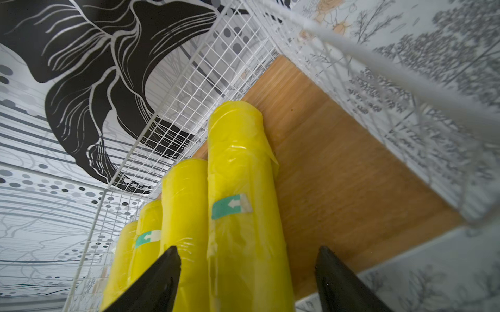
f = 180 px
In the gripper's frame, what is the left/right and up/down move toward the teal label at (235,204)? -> left: 0.008 m and up: 0.020 m
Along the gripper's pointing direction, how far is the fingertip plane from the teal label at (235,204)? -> 0.015 m
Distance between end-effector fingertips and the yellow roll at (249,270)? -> 0.012 m
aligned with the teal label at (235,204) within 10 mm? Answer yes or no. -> no
